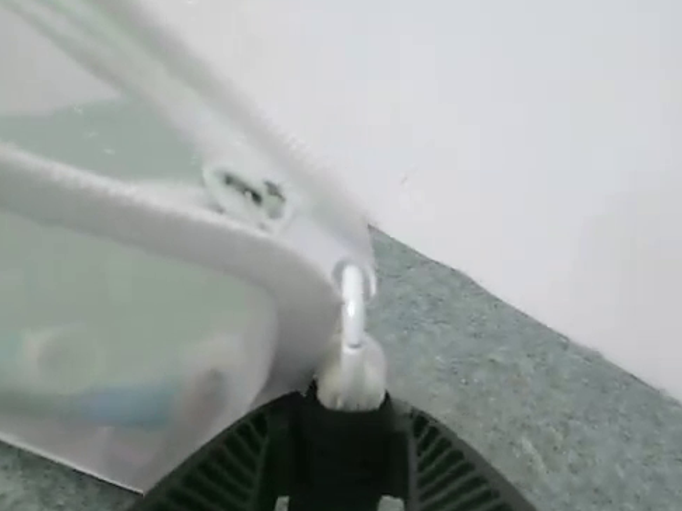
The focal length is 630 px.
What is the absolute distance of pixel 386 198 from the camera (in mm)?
482

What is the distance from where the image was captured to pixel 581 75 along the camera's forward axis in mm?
376

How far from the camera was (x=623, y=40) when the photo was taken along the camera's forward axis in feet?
1.174

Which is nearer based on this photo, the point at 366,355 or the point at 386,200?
the point at 366,355

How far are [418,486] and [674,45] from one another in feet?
1.093

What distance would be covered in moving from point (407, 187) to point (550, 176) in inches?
4.28

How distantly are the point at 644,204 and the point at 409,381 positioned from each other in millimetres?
178

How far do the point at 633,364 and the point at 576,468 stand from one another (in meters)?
0.112

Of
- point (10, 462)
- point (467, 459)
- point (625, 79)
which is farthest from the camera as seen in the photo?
point (625, 79)

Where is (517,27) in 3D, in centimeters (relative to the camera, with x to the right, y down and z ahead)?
(11.0, -14.2, 39.5)

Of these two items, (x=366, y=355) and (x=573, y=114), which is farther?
(x=573, y=114)

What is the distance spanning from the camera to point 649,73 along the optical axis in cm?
35.3

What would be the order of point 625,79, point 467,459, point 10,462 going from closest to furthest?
point 467,459 → point 10,462 → point 625,79

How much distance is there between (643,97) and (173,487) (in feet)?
1.155

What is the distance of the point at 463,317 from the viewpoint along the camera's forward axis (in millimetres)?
396

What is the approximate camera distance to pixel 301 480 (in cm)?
11.9

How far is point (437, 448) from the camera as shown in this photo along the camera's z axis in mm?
108

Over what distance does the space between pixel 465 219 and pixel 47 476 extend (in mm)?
297

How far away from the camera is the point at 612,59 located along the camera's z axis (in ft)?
1.193

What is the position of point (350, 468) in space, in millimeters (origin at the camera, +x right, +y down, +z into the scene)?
(2, 39, 115)

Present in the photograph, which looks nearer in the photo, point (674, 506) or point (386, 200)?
point (674, 506)

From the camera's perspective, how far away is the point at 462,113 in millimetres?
433

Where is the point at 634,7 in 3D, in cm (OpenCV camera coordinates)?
(16.4, -13.8, 35.0)
